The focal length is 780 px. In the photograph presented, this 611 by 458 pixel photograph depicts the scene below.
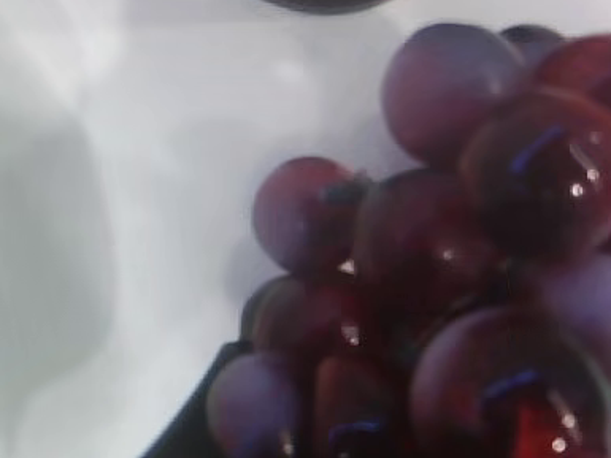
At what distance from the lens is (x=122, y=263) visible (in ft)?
0.681

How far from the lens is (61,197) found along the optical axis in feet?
0.674

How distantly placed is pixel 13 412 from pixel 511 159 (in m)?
0.167

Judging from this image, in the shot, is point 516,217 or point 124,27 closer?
point 516,217

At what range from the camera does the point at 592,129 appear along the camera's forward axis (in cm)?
8.4

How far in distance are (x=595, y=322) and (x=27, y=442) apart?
0.168 meters

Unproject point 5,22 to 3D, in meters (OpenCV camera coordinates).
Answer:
(-0.078, -0.054, 0.202)

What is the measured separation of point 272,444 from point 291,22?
14.5cm

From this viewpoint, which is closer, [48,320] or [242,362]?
[242,362]

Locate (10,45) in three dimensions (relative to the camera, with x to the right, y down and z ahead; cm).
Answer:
(-7.7, -4.8, 20.3)

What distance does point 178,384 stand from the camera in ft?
0.688

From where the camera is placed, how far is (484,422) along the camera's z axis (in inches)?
2.93

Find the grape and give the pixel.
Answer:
(510, 286)

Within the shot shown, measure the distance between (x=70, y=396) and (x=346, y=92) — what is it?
4.29 inches

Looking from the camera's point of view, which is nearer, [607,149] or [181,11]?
[607,149]

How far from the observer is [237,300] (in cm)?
21.0

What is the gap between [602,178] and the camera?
8.3 centimetres

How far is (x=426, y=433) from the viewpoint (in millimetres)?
80
